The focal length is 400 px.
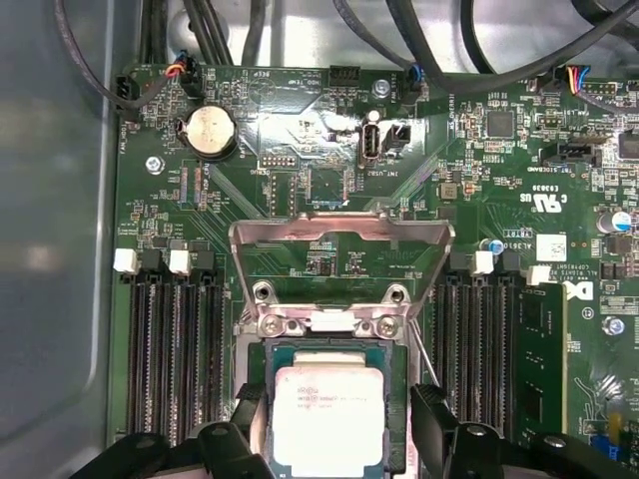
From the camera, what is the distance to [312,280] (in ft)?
0.545

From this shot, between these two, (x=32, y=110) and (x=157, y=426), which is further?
(x=157, y=426)

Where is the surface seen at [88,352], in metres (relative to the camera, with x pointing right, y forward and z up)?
(-0.090, 0.152, -0.042)

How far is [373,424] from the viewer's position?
0.156 meters

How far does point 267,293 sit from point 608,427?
154 millimetres

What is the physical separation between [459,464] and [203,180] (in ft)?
0.448

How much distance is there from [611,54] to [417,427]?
0.630ft

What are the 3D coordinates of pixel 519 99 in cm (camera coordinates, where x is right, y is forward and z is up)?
(8.8, 17.1, 6.4)

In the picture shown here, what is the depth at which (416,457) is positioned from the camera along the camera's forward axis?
0.536 ft

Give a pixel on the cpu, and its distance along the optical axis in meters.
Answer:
(327, 409), 0.156 meters

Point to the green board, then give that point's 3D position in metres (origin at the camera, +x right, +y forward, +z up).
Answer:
[300,130], at (-0.008, 0.168, 0.049)

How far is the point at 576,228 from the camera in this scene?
0.169 metres

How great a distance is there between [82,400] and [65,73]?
0.120 metres

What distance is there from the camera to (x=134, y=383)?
16.1cm

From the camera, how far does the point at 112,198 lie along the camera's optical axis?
0.165 m

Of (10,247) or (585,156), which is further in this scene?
(585,156)

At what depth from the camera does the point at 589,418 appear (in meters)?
0.166

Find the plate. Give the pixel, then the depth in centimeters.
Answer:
(339,235), 16.7 centimeters

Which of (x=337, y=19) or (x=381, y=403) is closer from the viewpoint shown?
(x=381, y=403)

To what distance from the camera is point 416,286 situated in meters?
0.167
